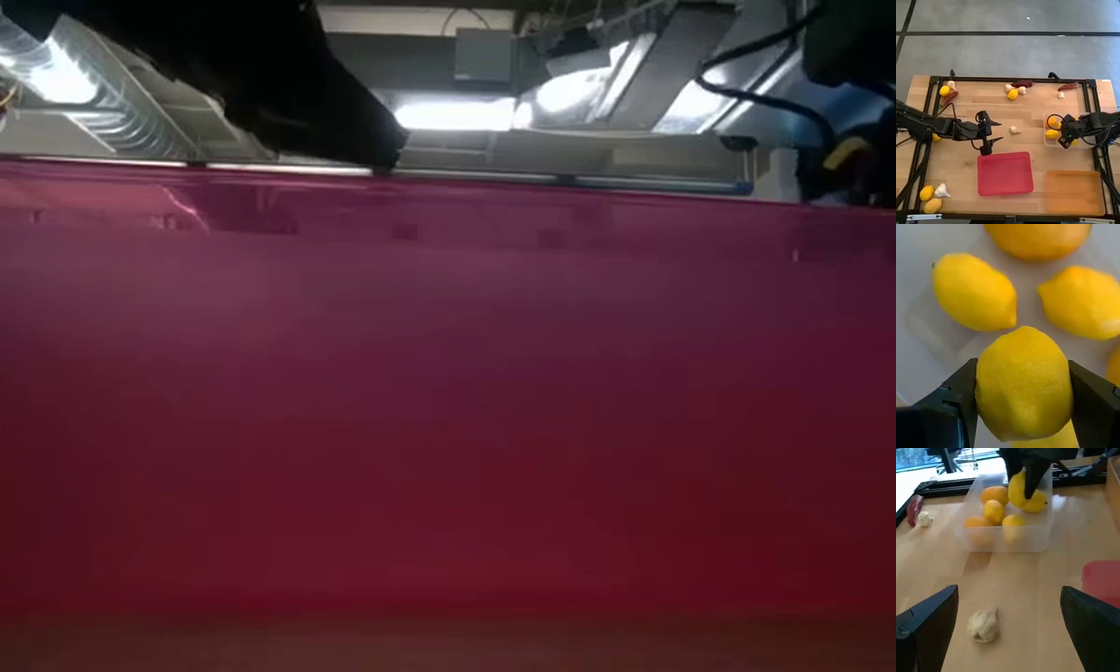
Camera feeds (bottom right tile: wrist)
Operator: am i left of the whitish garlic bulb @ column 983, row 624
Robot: no
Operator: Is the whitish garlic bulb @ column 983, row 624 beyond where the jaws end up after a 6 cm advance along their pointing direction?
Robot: yes
